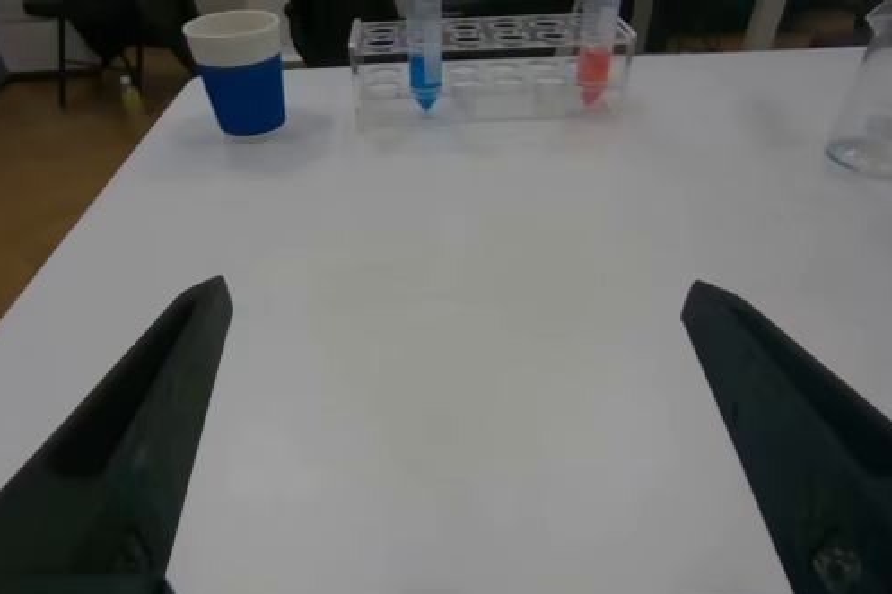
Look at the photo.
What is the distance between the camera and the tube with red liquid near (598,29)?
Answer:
The distance from the camera to the tube with red liquid near (598,29) is 18.6 inches.
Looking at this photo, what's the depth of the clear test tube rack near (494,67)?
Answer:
The camera sees the clear test tube rack near (494,67) at a depth of 22.4 inches.
